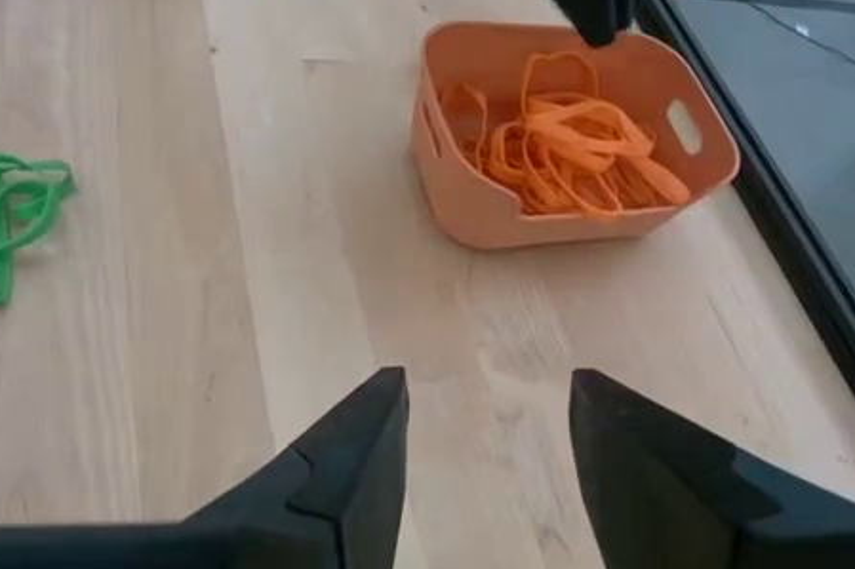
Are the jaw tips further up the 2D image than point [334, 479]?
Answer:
yes
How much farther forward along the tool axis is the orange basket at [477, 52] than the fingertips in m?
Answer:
0.229
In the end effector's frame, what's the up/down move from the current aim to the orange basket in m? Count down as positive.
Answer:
-0.058
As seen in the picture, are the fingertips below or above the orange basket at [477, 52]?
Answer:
below
